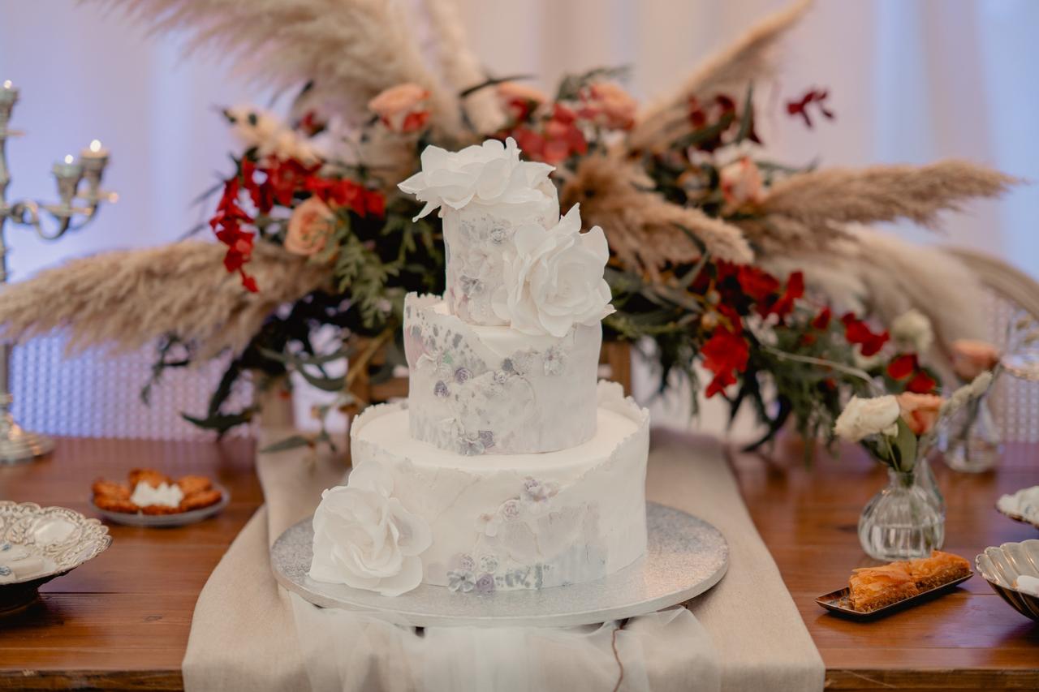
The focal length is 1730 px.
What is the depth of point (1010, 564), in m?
1.401
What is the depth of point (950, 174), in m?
1.681
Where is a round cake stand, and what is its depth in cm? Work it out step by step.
Pixel: (557, 606)
Edge pixels: (286, 587), (726, 569)
Apparent size = √((726 - 286)² + (587 - 569)²) = 440 px
Physical size ≈ 34.6 cm
Distance from the camera = focal length × physical size / apparent size = 1730 × 34.6 / 440 = 136.0 cm
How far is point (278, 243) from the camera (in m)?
1.754
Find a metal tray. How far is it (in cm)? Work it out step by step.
Pixel: (849, 611)
Edge pixels: (820, 605), (972, 576)
Apparent size = √((972 - 820)² + (605 - 576)²) = 155 px
Physical size ≈ 12.5 cm
Distance from the camera = focal length × physical size / apparent size = 1730 × 12.5 / 155 = 139.5 cm
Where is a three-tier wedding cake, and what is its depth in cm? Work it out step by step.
Pixel: (493, 407)
Edge pixels: (468, 591), (515, 145)
Apparent size = √((515 - 468)² + (591 - 145)²) = 448 px
Physical size ≈ 35.7 cm
Distance from the camera = focal length × physical size / apparent size = 1730 × 35.7 / 448 = 137.9 cm
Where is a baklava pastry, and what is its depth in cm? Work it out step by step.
Pixel: (880, 586)
Edge pixels: (849, 593), (915, 580)
Apparent size = √((915 - 849)² + (593 - 580)²) = 67 px
Physical size ≈ 5.4 cm
Distance from the camera = focal length × physical size / apparent size = 1730 × 5.4 / 67 = 139.4 cm
